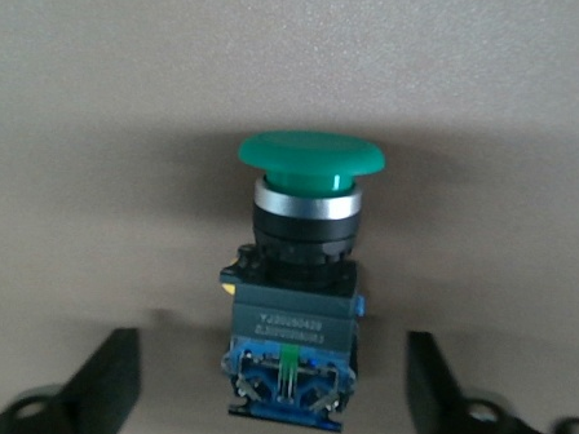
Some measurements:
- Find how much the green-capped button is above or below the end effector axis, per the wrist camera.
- 6.4 cm up
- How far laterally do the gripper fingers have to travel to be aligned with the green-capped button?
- 0.9 cm to the right
